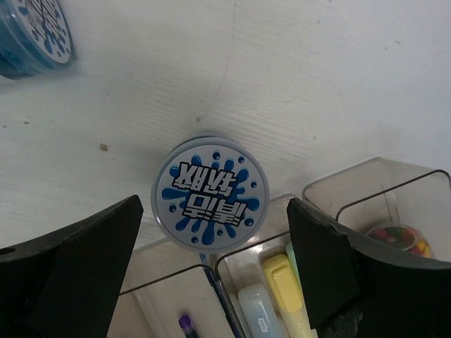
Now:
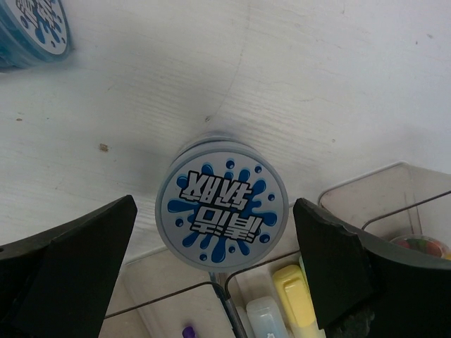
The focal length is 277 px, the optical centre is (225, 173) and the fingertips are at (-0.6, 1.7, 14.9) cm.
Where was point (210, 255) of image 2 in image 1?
[200, 238]
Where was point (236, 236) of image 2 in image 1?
[223, 220]
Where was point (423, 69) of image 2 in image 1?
[393, 71]
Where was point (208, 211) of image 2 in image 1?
[198, 198]
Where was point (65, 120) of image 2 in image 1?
[69, 123]
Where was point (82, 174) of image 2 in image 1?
[84, 172]
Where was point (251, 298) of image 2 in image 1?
[243, 286]
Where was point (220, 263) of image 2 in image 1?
[210, 245]
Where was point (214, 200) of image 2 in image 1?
[203, 187]
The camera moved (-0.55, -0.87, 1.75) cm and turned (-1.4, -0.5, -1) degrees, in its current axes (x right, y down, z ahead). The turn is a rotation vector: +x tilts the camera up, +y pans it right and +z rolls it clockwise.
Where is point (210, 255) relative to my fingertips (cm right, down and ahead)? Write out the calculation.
Match in image 1: (200, 238)
Lens distortion: small
Corrected for the turn = (200, 238) rotated by (1.4, 0.5, 1) degrees = (201, 230)
Parallax in y = 230 - 255 = -25 px
Pixels from centre = 230 - 173 = 57 px
Depth = (focal length × move down - pixels from centre × move ahead) / parallax = (277 × (-0.87) - 57 × 1.75) / (-25) = (-240.99 - 99.75) / (-25) = -340.74 / (-25) = 13.6 cm
Right of the camera = (x - centre x) × depth / focal length = (210 - 225) × 13.6 / 277 = -0.7 cm
Down from the camera = (y - centre y) × depth / focal length = (255 - 173) × 13.6 / 277 = 4.0 cm
Offset = (right, down, depth) - fingertips = (-0.7, 4.0, 13.6) - (-0.6, 1.7, 14.9) = (-0.1, 2.3, -1.3) cm
If I closed now, would that point be between the fingertips? maybe
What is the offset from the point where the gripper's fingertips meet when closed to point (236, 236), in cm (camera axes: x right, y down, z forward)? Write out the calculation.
Match in image 1: (223, 220)
Lens distortion: small
Corrected for the turn = (223, 220) rotated by (1.4, 0.5, 1) degrees = (225, 213)
Parallax in y = 213 - 236 = -23 px
Pixels from centre = 213 - 173 = 40 px
Depth = (focal length × move down - pixels from centre × move ahead) / parallax = (277 × (-0.87) - 40 × 1.75) / (-23) = (-240.99 - 70) / (-23) = -310.99 / (-23) = 13.5 cm
Right of the camera = (x - centre x) × depth / focal length = (236 - 225) × 13.5 / 277 = 0.5 cm
Down from the camera = (y - centre y) × depth / focal length = (236 - 173) × 13.5 / 277 = 3.1 cm
Offset = (right, down, depth) - fingertips = (0.5, 3.1, 13.5) - (-0.6, 1.7, 14.9) = (1.1, 1.4, -1.4) cm
If I closed now, would that point be between the fingertips? yes
